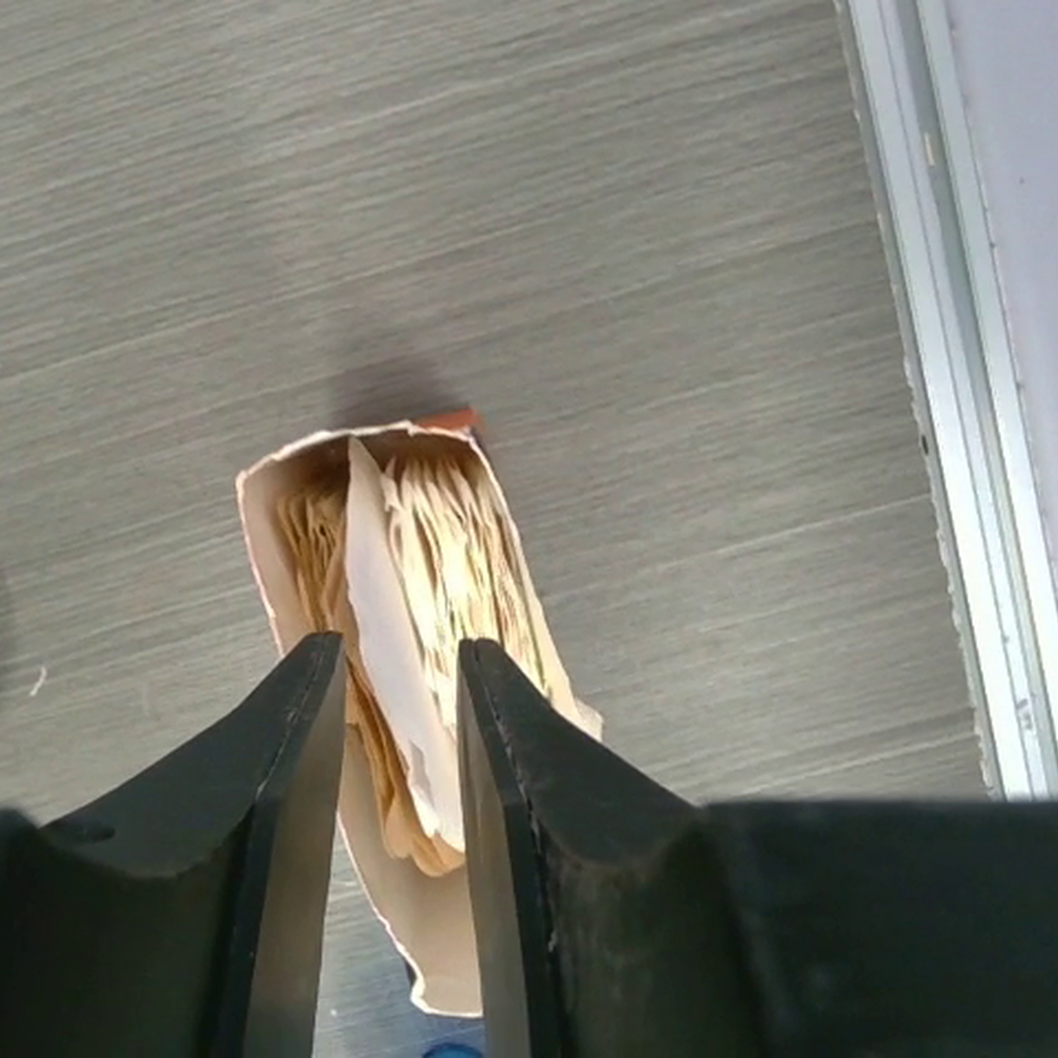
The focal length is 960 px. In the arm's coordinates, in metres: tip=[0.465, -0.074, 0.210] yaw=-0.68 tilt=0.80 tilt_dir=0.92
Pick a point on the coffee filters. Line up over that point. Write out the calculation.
Coffee filters: pixel (435, 578)
Spot straight below the gripper: (405, 607)
Gap right in the picture: about 0.006 m
Gap up in the picture: about 0.006 m
Picture right, in the arm's axes = (cos(yaw), sin(yaw)) = (cos(-0.68), sin(-0.68)) = (0.778, -0.629)
Picture up, in the arm's axes = (-sin(yaw), cos(yaw)) = (0.629, 0.778)
Move = gap right * picture right + gap up * picture up = 0.006 * (0.778, -0.629) + 0.006 * (0.629, 0.778) = (0.008, 0.001) m
Goal = tip + move = (0.465, -0.074) + (0.008, 0.001) = (0.473, -0.073) m
Length of the move = sqrt(0.008^2 + 0.001^2) = 0.008 m
Lined up before the move (within 0.02 m)? 0.008 < 0.02, so yes
